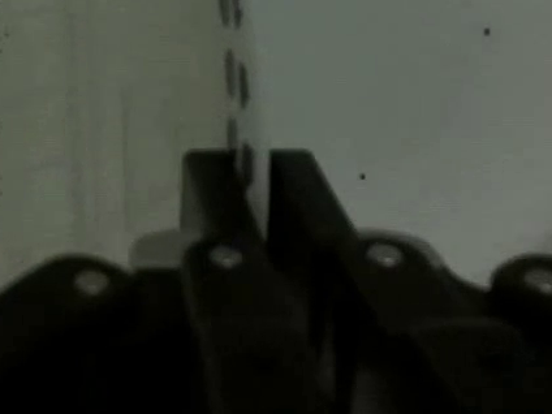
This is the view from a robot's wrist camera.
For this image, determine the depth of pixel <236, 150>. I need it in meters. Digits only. 0.161
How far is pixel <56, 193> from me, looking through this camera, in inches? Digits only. 10.3
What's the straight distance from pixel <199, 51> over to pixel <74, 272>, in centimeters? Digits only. 9.4
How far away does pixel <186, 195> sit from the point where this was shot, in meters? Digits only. 0.158
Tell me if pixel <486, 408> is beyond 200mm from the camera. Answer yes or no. no
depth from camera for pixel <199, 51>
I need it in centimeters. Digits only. 20.3
